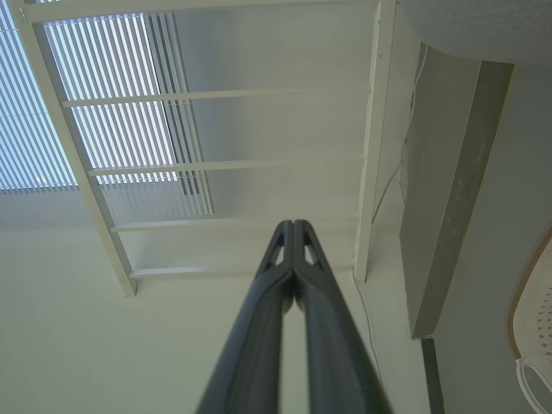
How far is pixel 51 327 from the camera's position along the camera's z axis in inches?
39.94

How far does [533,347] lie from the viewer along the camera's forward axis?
0.399 metres

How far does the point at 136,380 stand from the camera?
94.0cm

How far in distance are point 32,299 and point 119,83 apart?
0.882 meters

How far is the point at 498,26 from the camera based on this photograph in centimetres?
20.3

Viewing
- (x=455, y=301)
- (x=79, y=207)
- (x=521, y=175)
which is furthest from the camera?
(x=79, y=207)

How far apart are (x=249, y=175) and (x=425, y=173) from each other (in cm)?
59.0

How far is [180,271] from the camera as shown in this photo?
1032 mm

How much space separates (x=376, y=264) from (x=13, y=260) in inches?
55.23

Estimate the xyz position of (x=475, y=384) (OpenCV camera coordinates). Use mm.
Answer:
(535, 478, 716)

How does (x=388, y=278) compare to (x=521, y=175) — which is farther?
(x=388, y=278)

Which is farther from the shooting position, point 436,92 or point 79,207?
point 79,207

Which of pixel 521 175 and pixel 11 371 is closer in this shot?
pixel 521 175

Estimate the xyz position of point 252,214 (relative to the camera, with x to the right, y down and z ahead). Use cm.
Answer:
(-8.9, 2.8, 108.5)

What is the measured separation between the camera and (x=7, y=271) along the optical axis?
1088mm

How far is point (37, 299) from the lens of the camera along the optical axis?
1.050 metres

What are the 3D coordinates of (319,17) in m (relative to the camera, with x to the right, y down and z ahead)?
(0.122, -0.532, 0.774)

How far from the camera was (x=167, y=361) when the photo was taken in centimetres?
95.7

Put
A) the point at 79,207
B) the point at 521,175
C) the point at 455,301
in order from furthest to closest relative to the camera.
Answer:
the point at 79,207, the point at 455,301, the point at 521,175

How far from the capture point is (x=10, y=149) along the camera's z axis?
1057 millimetres

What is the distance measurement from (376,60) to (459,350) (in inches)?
32.95

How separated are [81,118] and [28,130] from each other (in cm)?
38.6

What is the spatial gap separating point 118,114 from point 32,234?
2.359ft
